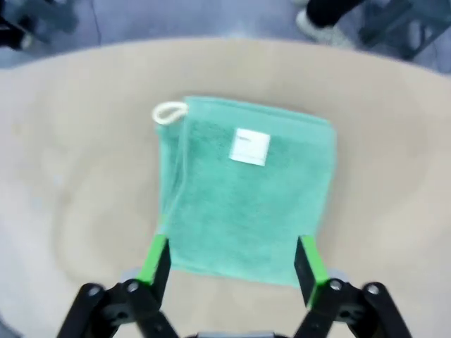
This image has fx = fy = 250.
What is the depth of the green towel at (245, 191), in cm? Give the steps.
Real span ≈ 17.5 cm
Opposite edges: (161, 178), (325, 204)
Span in pixels = √((325 - 161)² + (204 - 178)²) = 166 px
Depth = focal length · real span / span in pixels = 250 · 17.5 / 166 = 26.4 cm
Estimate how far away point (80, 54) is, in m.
0.27
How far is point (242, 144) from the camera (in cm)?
24.1
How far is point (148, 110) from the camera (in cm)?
26.9
